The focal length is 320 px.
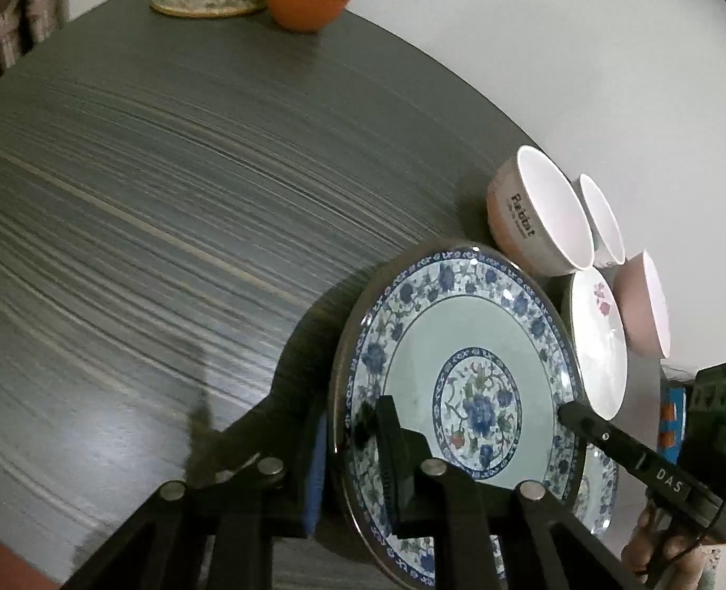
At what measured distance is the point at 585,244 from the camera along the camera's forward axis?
0.823ft

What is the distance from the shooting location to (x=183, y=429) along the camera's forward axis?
12.6cm

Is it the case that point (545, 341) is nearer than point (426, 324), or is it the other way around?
point (426, 324)

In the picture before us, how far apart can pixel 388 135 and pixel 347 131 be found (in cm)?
4.1

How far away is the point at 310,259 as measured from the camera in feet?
0.61

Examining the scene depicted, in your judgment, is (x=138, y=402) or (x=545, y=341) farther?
(x=545, y=341)

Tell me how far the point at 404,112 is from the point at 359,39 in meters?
0.14

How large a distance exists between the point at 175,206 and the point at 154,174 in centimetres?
3.0

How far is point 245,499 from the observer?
62 millimetres

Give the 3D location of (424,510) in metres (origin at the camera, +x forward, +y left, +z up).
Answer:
(0.065, -0.015, -0.052)

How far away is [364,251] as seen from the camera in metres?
0.21

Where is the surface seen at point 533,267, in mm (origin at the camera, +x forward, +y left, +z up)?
(236, -136, 24)

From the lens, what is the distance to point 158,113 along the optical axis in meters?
0.17

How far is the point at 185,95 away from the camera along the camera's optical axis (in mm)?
180

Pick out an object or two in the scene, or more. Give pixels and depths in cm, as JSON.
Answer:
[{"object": "blue-and-white floral plate", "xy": [469, 375], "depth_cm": 18.9}, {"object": "round dark table", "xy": [121, 216], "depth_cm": 13.9}]

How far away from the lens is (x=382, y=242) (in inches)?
8.46

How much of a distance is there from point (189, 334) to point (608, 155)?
583 mm

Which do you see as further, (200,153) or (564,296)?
(564,296)
